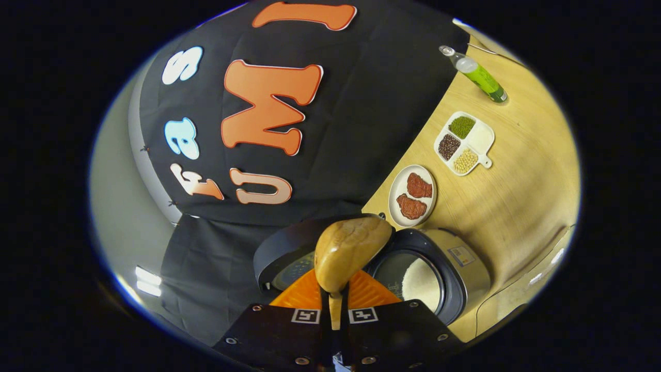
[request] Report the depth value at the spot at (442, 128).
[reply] 36 centimeters or so.
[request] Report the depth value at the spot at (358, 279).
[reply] 11 centimeters or so.
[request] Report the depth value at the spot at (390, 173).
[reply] 62 centimeters or so.
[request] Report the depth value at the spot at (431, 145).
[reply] 41 centimeters or so.
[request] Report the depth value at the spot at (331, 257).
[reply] 9 centimeters or so.
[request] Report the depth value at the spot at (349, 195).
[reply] 78 centimeters or so.
